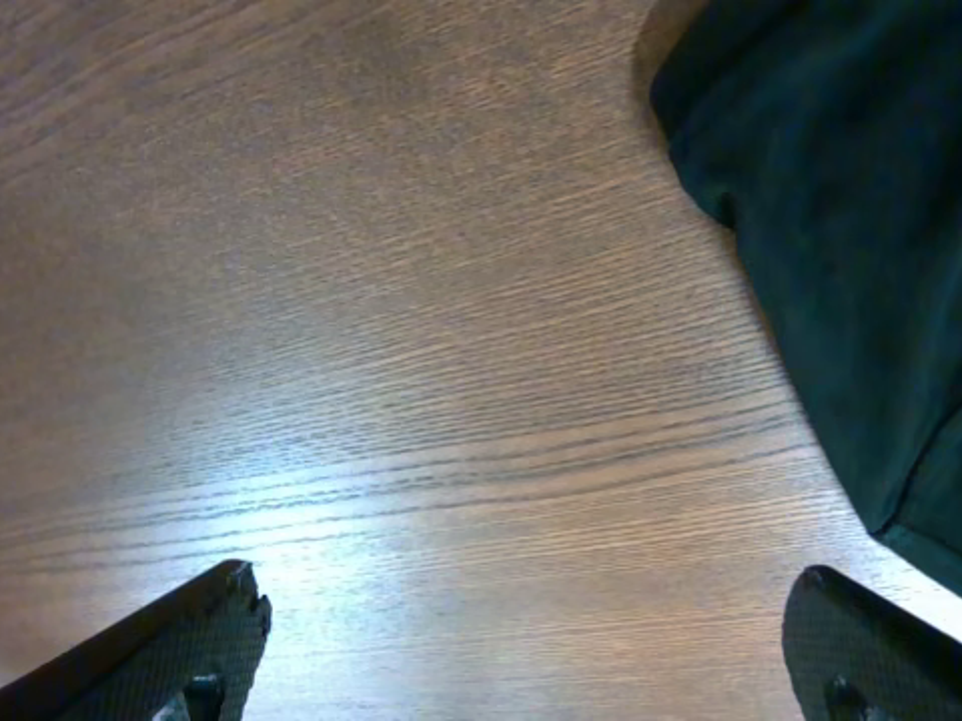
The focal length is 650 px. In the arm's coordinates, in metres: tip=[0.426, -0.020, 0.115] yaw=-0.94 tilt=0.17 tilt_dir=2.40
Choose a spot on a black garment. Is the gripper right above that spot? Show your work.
Black garment: pixel (910, 139)
Where the gripper would land: (592, 299)
Error right in the picture ≈ 0.076 m
Error up in the picture ≈ 0.052 m
Picture right, in the arm's axes = (cos(yaw), sin(yaw)) = (cos(-0.94), sin(-0.94)) = (0.590, -0.808)
Picture up, in the arm's axes = (-sin(yaw), cos(yaw)) = (0.808, 0.590)
Move = error right × picture right + error up × picture up = 0.076 × (0.590, -0.808) + 0.052 × (0.808, 0.590) = (0.087, -0.031) m
Goal = tip + move = (0.426, -0.020) + (0.087, -0.031) = (0.513, -0.051) m
Length of the move = √(0.087² + (-0.031)²) = 0.092 m
Lined up (within 0.02 m)? 0.092 ≥ 0.02, so no
